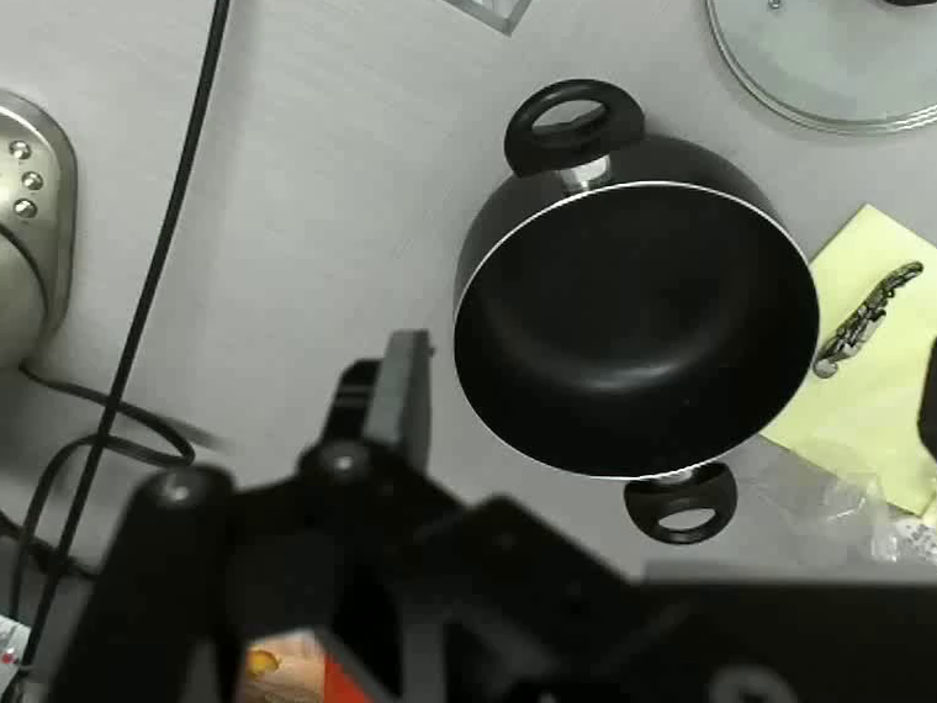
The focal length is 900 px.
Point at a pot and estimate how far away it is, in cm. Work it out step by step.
Location: (630, 322)
Opposite edges: (480, 212), (782, 407)
Size in pixels = √((782 − 480)² + (407 − 212)²) = 359 px
Actual size ≈ 25.6 cm
Depth = focal length × actual size / size in pixels = 900 × 25.6 / 359 = 64.2 cm
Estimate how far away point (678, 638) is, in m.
0.078
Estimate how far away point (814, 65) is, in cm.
61.6
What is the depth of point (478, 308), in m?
0.677
